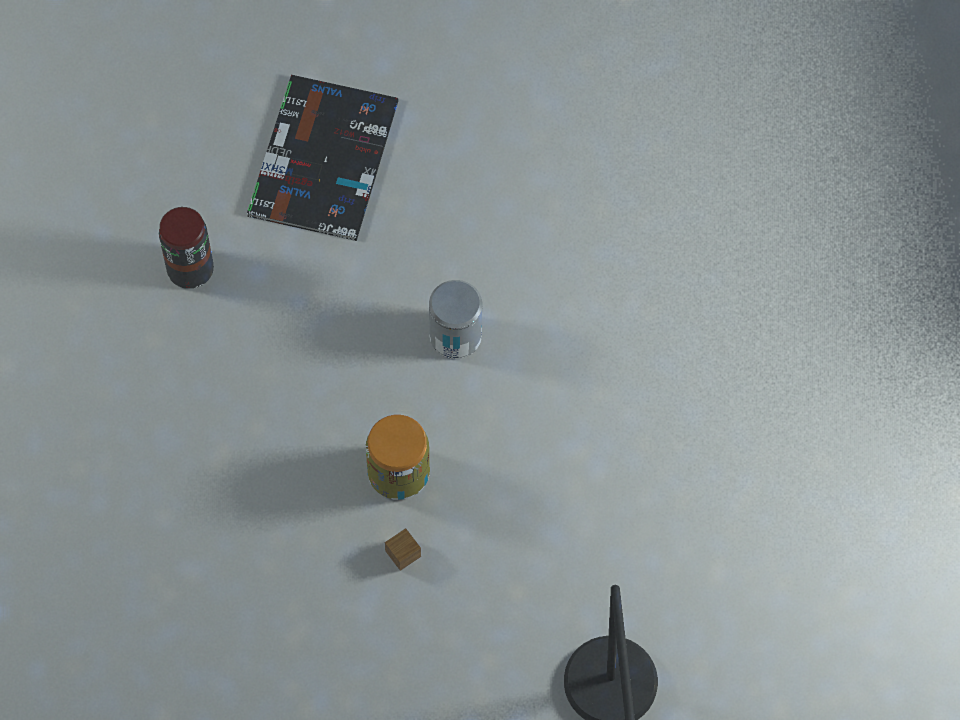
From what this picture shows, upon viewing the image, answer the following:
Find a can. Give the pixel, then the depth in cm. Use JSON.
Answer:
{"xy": [455, 319], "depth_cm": 358.7}

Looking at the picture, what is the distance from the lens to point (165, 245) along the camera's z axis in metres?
3.62

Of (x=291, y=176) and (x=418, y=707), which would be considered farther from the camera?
(x=291, y=176)

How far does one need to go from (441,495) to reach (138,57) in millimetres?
837

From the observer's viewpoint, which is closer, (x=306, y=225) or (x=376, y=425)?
(x=376, y=425)

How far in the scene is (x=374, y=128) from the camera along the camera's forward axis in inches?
150.60

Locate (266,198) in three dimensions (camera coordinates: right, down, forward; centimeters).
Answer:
(-31.0, -23.4, 377.5)

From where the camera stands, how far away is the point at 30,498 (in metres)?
3.59

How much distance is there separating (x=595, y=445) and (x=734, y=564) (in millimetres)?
256

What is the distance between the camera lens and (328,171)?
3.79 m

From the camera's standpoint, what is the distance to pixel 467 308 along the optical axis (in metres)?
3.59

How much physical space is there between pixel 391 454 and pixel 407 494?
0.10 meters

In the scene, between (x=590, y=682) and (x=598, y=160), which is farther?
(x=598, y=160)

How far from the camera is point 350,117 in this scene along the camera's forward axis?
3.83m

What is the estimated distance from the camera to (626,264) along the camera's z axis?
147.54 inches

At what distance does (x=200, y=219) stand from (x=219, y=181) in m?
0.19

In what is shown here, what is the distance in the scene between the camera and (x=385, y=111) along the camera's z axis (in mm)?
3837

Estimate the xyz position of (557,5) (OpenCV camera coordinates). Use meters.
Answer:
(0.117, -0.535, 3.929)
